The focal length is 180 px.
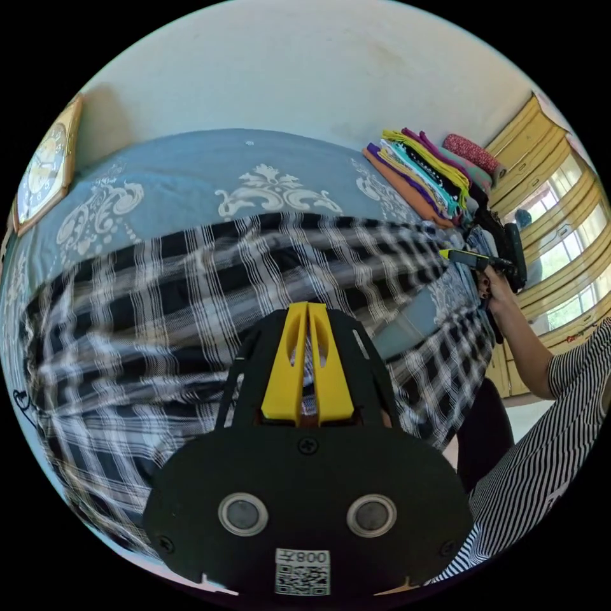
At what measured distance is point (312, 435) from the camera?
5.0cm

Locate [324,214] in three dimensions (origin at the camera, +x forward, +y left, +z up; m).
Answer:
(0.308, -0.030, 0.182)

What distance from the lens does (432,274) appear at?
375 mm

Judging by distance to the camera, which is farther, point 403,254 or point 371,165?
point 371,165

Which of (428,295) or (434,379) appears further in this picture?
(428,295)

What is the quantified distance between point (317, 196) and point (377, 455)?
0.40 meters

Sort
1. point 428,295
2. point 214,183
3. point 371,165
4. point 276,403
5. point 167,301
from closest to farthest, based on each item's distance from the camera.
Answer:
point 276,403 → point 167,301 → point 214,183 → point 428,295 → point 371,165

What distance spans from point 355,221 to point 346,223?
0.03 metres

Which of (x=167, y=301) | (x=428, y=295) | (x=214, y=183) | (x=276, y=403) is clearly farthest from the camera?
(x=428, y=295)

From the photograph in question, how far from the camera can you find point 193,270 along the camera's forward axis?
190 mm

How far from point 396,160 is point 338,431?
0.76 m

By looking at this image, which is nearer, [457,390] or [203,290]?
[203,290]

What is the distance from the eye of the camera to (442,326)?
0.32m

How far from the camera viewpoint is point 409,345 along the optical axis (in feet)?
0.88

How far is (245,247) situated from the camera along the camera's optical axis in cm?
22.6

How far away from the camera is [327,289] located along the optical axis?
0.25m

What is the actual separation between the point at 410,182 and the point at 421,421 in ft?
2.23

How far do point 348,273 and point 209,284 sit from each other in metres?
0.20

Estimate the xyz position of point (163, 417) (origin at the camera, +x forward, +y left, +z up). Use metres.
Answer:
(0.116, 0.138, -0.100)

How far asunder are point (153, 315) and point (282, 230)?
214 mm

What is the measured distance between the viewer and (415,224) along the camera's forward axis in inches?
17.61

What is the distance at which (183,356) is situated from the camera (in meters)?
0.15

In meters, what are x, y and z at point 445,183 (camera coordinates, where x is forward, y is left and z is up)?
(0.393, -0.451, 0.421)
